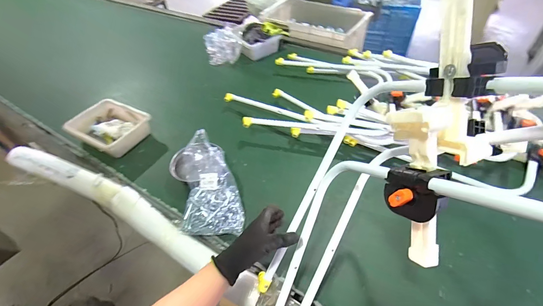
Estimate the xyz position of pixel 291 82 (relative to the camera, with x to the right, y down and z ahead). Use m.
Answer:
(0.081, -0.290, 1.100)

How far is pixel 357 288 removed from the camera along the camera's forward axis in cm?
57.5

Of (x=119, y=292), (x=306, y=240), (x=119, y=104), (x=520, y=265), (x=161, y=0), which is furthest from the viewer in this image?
(x=161, y=0)

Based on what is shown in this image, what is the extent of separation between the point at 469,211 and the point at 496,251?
0.095 m

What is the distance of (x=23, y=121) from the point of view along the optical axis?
3.229 feet

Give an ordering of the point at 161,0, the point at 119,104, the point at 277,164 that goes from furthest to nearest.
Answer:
the point at 161,0, the point at 119,104, the point at 277,164

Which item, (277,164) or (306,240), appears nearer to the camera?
(306,240)

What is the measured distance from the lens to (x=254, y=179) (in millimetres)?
797

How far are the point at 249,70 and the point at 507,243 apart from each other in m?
1.036

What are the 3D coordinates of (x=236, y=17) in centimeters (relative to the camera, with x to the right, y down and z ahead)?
(-29.3, -113.4, 222.8)

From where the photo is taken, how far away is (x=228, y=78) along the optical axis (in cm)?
112.5

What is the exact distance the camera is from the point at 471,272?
577 mm

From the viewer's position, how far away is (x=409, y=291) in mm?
566

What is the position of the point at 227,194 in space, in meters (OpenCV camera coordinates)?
(-0.110, 0.103, 0.667)

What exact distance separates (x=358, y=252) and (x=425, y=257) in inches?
11.99

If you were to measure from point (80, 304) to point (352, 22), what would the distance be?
2.074 meters

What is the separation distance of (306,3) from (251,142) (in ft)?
4.021

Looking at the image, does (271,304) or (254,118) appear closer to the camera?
(271,304)

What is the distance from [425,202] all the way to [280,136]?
624 millimetres

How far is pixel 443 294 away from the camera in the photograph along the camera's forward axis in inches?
21.91

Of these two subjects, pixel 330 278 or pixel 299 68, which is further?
pixel 299 68

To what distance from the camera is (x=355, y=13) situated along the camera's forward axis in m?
1.517

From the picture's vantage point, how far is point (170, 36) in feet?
6.198
